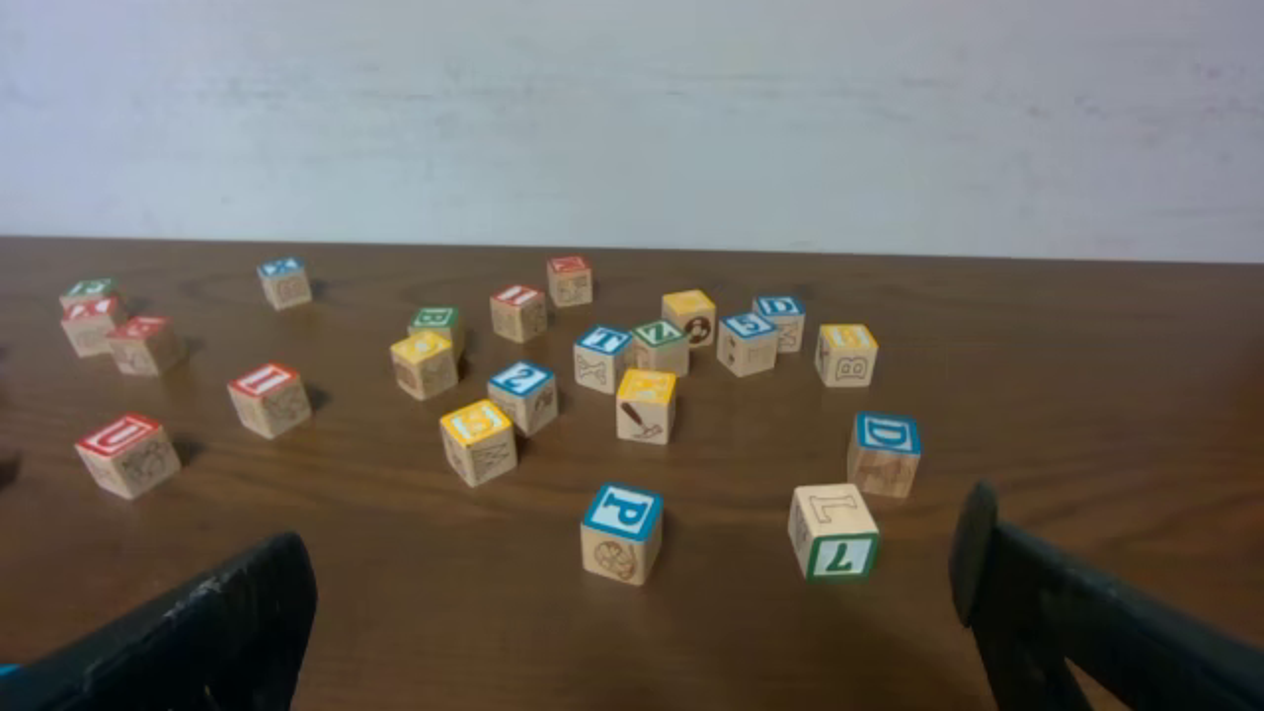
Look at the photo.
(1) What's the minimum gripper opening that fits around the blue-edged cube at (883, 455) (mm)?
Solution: 33mm
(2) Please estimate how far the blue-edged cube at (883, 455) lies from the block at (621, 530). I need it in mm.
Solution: 143mm
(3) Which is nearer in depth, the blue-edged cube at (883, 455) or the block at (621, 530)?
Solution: the block
